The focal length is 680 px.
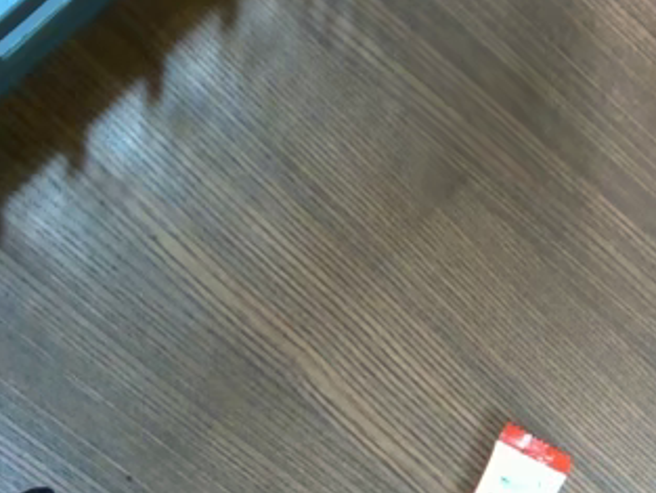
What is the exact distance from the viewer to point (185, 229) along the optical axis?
25.0 cm

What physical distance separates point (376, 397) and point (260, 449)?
0.045m

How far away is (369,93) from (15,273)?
14.0cm

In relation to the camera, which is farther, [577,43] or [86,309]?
[577,43]

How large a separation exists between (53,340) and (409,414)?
12.7cm

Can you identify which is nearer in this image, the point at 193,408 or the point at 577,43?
the point at 193,408

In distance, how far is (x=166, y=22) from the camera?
25.7cm

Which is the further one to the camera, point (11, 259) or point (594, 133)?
point (594, 133)

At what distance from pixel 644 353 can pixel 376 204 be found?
125mm

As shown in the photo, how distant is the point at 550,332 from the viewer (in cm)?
25.9

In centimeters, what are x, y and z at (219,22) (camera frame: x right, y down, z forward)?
(-3.9, -8.2, 25.9)

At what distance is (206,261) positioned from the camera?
0.250 m

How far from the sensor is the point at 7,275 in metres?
0.244

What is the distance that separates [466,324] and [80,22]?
6.80 inches

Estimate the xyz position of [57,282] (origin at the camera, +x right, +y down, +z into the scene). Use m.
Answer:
(-0.091, 0.013, 0.245)

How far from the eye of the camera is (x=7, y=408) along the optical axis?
9.42 inches

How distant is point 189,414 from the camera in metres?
0.244

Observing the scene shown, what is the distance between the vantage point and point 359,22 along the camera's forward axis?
0.265 meters

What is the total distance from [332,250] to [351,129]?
0.047m

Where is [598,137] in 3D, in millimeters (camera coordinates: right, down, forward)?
(111, -45, 270)

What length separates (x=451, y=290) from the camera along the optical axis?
10.13 inches
